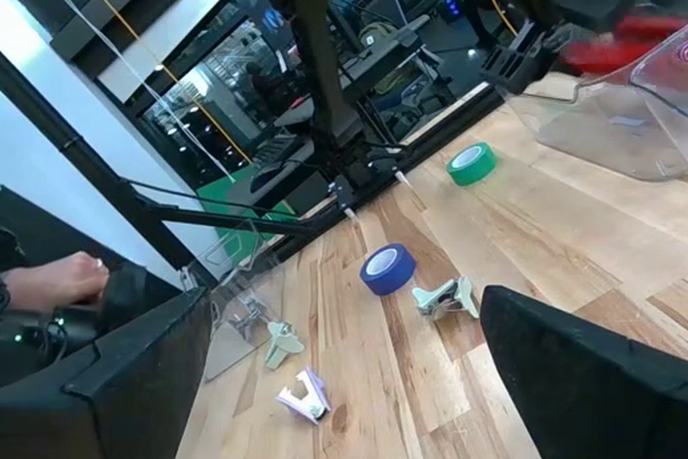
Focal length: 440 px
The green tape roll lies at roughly 549 mm from the camera.
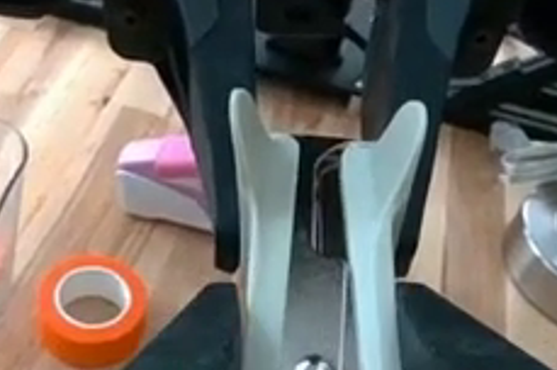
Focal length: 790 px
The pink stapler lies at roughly 501 mm from the camera.
